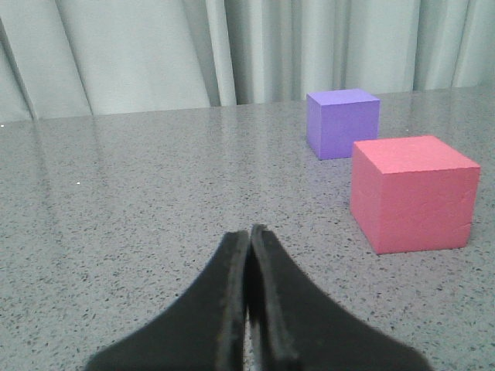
**Question:** Looking at the picture, what's the actual width of the purple cube at pixel (342,123)? Give it in inches.
**Answer:** ~3.1 in

**Question:** What is the distance between the camera and the pinkish-red cube at pixel (411,194)? Give it in inches.
**Answer:** ~9.2 in

